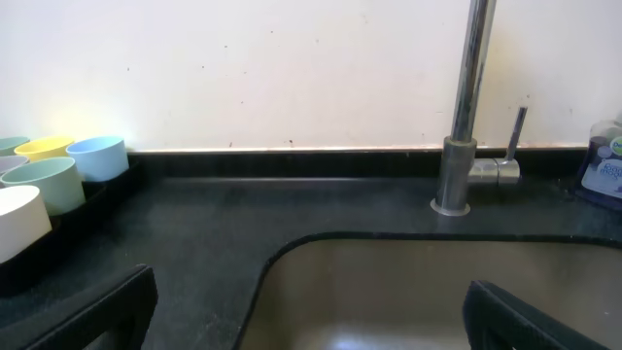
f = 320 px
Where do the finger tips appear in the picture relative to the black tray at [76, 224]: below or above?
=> The finger tips appear below the black tray at [76, 224] in the picture.
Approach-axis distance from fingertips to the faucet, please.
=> Around 10.7 in forward.
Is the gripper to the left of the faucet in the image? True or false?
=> true
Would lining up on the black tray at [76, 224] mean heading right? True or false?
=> false
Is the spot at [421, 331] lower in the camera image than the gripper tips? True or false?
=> True.
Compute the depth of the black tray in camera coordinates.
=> 15.1 in or so.
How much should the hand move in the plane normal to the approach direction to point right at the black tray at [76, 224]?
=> You'd move 11.3 in left and 6.1 in down.
